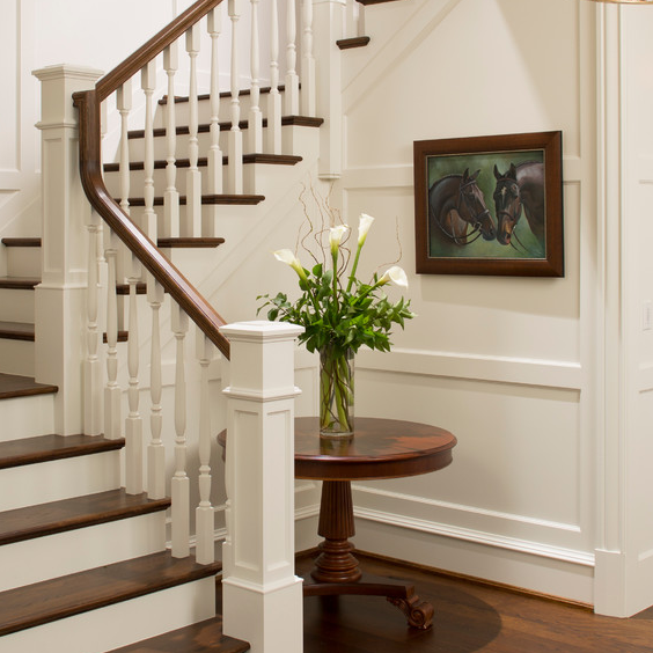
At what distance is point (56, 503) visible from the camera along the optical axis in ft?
11.6

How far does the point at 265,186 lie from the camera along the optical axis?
451 centimetres

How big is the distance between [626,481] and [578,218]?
38.7 inches

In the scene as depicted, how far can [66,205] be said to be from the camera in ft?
12.2

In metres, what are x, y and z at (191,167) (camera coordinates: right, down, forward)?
(-0.53, -0.62, 4.17)

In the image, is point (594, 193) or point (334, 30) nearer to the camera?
point (594, 193)

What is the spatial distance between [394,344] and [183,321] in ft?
4.77

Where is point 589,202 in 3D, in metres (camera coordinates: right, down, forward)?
(0.98, -0.47, 4.06)

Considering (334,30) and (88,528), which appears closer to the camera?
(88,528)

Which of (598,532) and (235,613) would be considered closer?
(235,613)

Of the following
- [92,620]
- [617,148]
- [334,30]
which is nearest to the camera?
[92,620]

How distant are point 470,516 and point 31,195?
2.51 m

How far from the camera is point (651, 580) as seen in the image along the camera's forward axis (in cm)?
422

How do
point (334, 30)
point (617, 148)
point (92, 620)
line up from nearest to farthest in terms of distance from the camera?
point (92, 620), point (617, 148), point (334, 30)

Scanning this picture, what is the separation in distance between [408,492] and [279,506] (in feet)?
5.18

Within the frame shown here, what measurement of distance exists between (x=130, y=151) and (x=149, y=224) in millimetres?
1263

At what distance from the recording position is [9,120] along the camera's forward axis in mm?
4985

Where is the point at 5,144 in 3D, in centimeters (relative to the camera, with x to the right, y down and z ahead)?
(-152, -86, 498)

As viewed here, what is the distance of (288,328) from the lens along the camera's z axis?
10.6ft

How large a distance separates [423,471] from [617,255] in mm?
1101

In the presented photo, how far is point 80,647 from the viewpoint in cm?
314

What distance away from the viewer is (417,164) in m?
4.56

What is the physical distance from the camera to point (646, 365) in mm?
4127
